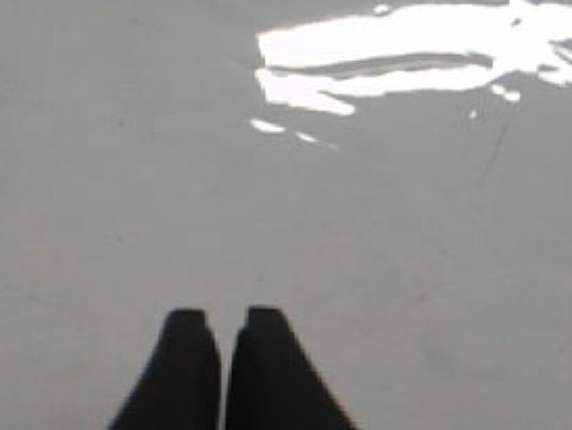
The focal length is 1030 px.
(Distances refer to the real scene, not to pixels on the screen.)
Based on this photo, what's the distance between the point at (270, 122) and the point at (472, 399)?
Approximately 7.4 cm.

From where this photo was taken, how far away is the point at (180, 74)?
It's about 24.0 cm away.

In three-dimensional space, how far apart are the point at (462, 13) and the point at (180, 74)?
Roughly 6.9 cm.

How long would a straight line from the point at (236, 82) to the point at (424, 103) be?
The distance is about 4.4 cm.

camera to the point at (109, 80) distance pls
I'd estimate 23.9 cm.

